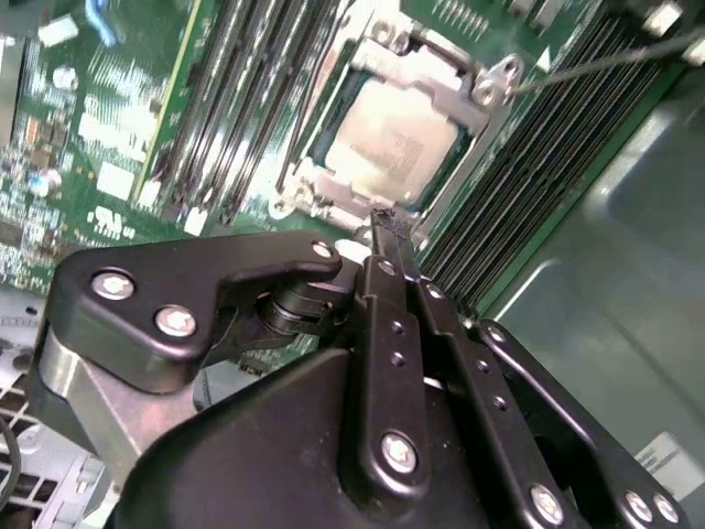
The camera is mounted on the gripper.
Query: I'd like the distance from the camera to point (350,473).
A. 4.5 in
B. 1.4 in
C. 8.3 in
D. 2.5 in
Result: D
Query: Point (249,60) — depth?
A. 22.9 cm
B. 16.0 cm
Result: B
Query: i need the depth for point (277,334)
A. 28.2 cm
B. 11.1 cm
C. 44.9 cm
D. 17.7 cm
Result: B
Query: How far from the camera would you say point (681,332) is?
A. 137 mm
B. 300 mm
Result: A
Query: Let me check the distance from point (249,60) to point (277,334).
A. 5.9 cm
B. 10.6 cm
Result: B
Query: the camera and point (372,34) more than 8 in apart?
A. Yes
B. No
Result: B
